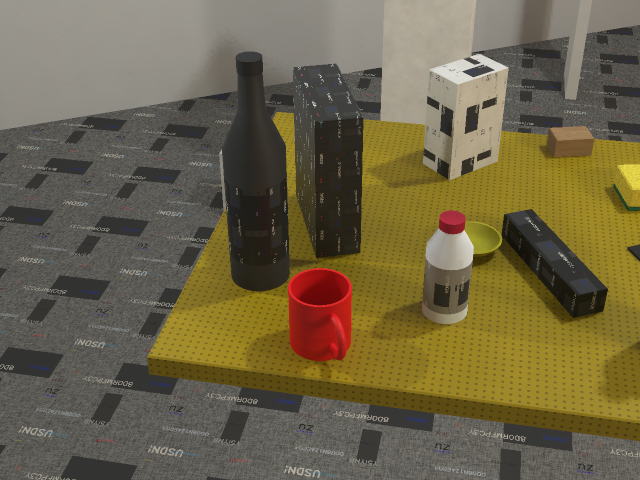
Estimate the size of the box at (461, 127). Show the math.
Physical span ≈ 17.9 cm
Edges: (456, 177), (470, 57)
Span in pixels = sqrt((470 - 456)^2 + (177 - 57)^2) = 121 px
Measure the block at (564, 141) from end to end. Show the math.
Physical span ≈ 6.9 cm
Edges: (547, 142), (593, 140)
Span in pixels = sqrt((593 - 547)^2 + (142 - 140)^2) = 46 px
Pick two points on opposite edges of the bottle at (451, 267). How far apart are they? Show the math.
Physical span ≈ 5.3 cm
Edges: (425, 265), (471, 269)
Span in pixels = sqrt((471 - 425)^2 + (269 - 265)^2) = 46 px
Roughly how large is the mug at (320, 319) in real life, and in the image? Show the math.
Physical span ≈ 10.6 cm
Edges: (320, 268), (320, 360)
Span in pixels = 360 - 268 = 92 px
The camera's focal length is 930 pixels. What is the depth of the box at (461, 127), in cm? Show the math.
Distance from the camera = focal length * physical span / span in pixels = 930 * 17.9 / 121 = 137.6 cm
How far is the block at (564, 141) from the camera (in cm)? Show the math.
Distance from the camera = focal length * physical span / span in pixels = 930 * 6.9 / 46 = 139.5 cm
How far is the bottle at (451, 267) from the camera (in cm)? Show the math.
Distance from the camera = focal length * physical span / span in pixels = 930 * 5.3 / 46 = 107.2 cm
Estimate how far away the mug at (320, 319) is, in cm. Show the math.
Distance from the camera = focal length * physical span / span in pixels = 930 * 10.6 / 92 = 107.2 cm
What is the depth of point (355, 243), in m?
1.24
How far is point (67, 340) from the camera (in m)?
2.52
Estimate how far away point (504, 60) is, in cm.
402.4
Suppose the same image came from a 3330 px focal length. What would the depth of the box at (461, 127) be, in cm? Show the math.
Distance from the camera = focal length * physical span / span in pixels = 3330 * 17.9 / 121 = 492.6 cm
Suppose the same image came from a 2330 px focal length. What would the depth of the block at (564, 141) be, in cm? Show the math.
Distance from the camera = focal length * physical span / span in pixels = 2330 * 6.9 / 46 = 349.5 cm
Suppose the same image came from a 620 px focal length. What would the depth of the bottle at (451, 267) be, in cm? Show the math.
Distance from the camera = focal length * physical span / span in pixels = 620 * 5.3 / 46 = 71.4 cm
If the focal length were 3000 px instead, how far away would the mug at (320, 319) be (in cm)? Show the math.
Distance from the camera = focal length * physical span / span in pixels = 3000 * 10.6 / 92 = 345.7 cm
